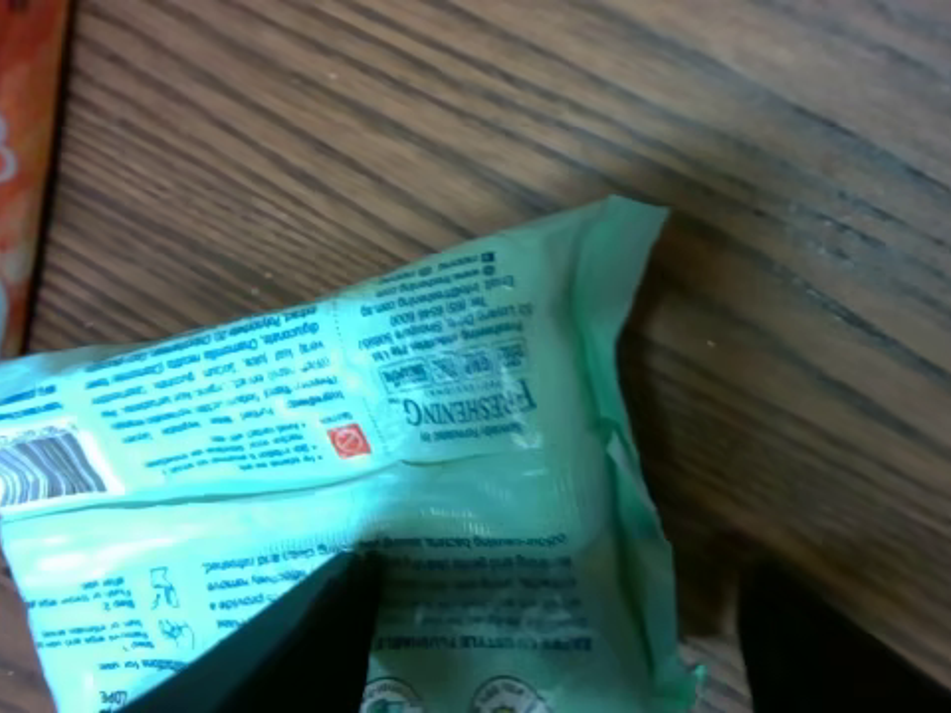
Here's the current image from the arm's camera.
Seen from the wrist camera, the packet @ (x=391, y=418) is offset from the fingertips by 2 centimeters to the left.
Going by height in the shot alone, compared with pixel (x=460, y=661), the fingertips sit higher.
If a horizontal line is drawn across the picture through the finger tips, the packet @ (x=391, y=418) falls above it.
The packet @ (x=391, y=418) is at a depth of 9 centimeters.
